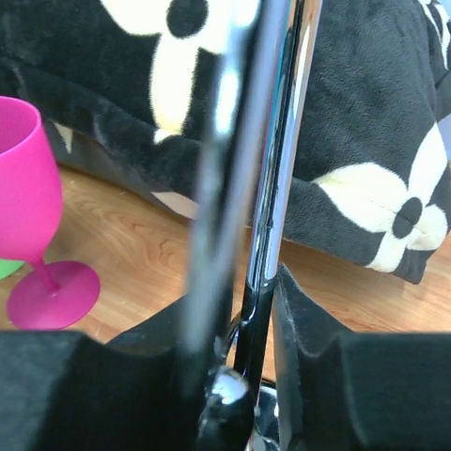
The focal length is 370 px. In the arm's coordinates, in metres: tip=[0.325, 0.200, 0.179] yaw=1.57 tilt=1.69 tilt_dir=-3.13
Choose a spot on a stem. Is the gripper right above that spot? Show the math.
Stem: pixel (40, 270)
Where the gripper would land: (239, 418)
Offset right in the image ≈ -0.167 m
Offset up in the image ≈ 0.092 m
Image right, in the arm's axes = (cos(yaw), sin(yaw)) = (cos(1.57), sin(1.57)) = (0.001, 1.000)
Image up, in the arm's axes = (-sin(yaw), cos(yaw)) = (-1.000, 0.001)
Move = offset right * image right + offset up * image up = -0.167 * (0.001, 1.000) + 0.092 * (-1.000, 0.001) = (-0.092, -0.167) m
Goal = tip + move = (0.325, 0.200) + (-0.092, -0.167) = (0.233, 0.033) m
Length of the move = sqrt((-0.092)^2 + (-0.167)^2) = 0.191 m
Lined up (within 0.02 m)? 0.191 >= 0.02, so no
